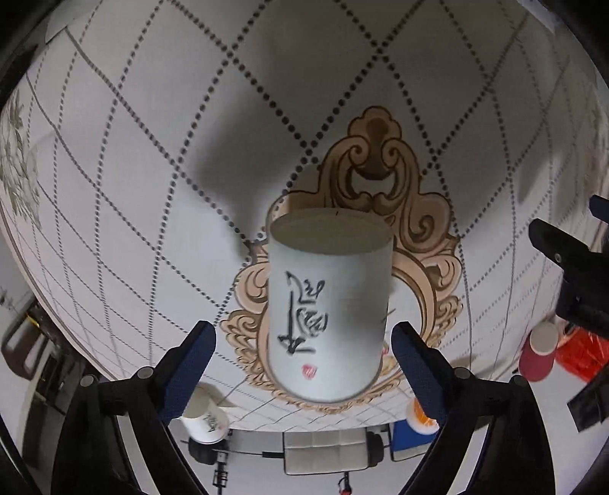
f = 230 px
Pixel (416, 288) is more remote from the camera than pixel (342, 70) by 9.9 cm.
